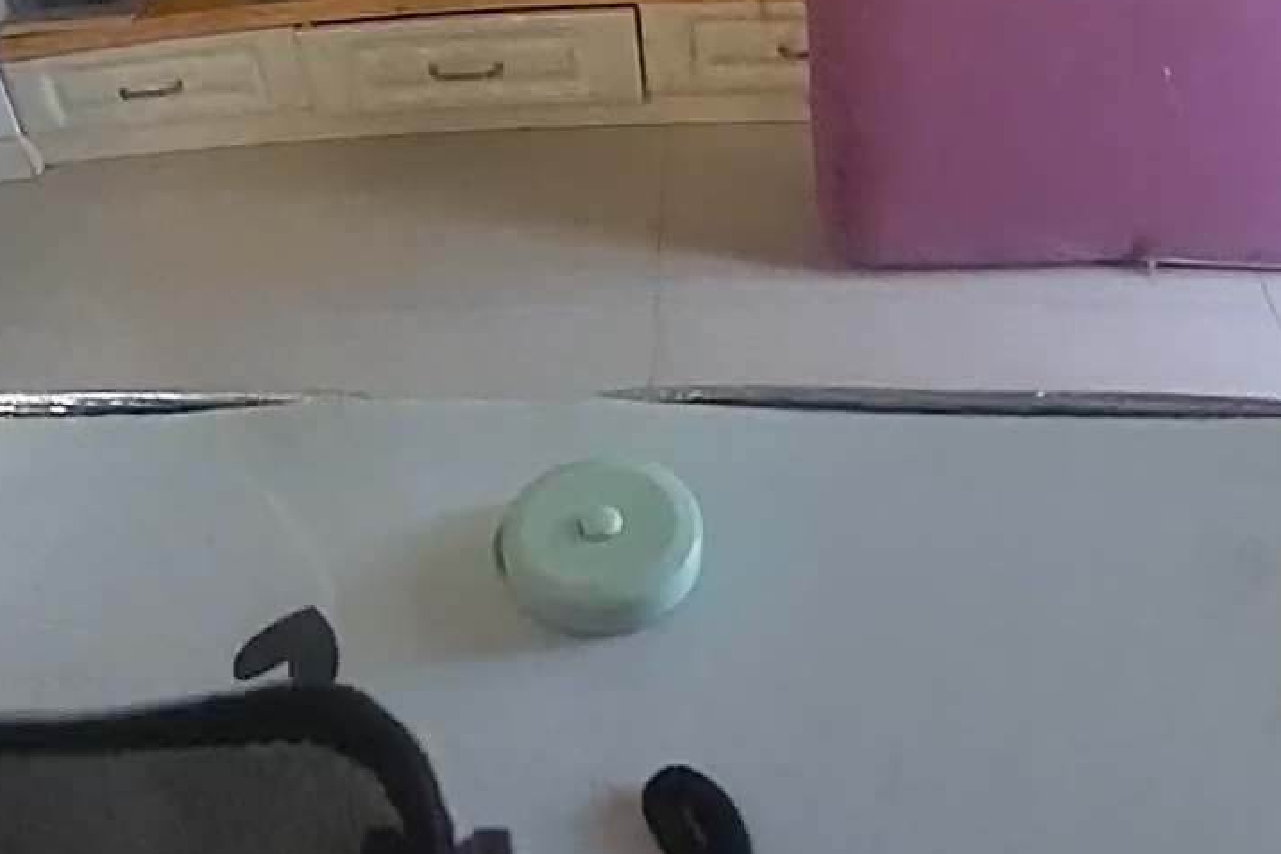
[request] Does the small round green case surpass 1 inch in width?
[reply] yes
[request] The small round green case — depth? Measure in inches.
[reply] 12.8 inches
